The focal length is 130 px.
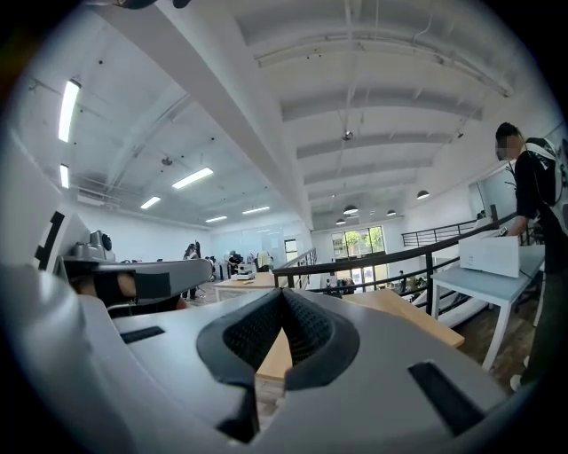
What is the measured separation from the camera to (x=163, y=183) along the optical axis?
3.57 meters

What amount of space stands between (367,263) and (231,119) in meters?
1.63

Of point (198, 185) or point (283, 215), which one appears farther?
point (283, 215)

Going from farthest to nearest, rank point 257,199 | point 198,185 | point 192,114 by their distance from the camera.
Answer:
1. point 257,199
2. point 198,185
3. point 192,114

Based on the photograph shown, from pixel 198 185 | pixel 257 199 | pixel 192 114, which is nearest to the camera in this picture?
pixel 192 114

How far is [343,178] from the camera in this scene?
15.211ft

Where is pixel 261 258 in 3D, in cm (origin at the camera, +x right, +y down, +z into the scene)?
(-62.0, 93.1, 360.0)

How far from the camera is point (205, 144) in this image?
8.567ft

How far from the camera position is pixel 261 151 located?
123.4 centimetres

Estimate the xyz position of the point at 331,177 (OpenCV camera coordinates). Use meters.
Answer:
(1.749, -1.729, 4.645)

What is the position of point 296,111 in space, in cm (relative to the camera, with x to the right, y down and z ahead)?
(24.5, -215.0, 209.3)

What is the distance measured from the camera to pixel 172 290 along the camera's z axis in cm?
8.2

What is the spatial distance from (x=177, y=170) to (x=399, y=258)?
5121 mm

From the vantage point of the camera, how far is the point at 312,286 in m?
3.33

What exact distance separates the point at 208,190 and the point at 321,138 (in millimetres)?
4417

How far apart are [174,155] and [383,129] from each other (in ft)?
17.69

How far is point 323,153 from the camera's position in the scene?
3360mm

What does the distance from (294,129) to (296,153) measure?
2.813ft

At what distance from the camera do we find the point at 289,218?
6.34 metres

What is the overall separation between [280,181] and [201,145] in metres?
2.37

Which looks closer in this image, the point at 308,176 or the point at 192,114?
the point at 192,114

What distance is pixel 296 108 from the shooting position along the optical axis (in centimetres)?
208.0

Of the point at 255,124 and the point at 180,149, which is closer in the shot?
the point at 255,124
